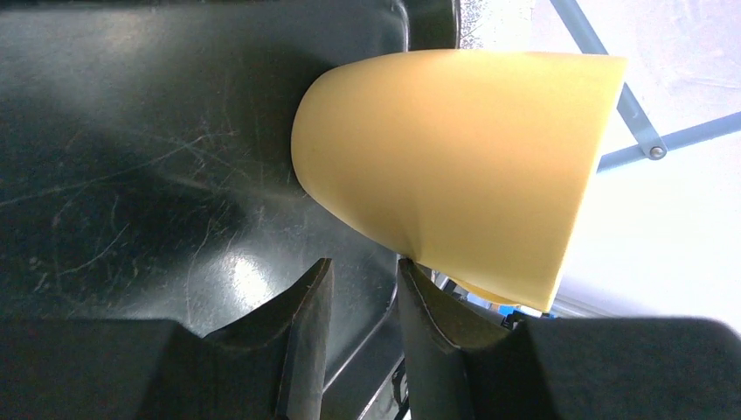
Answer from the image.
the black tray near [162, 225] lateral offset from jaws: 60 mm left
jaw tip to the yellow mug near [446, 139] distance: 63 mm
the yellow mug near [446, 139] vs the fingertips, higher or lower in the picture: higher
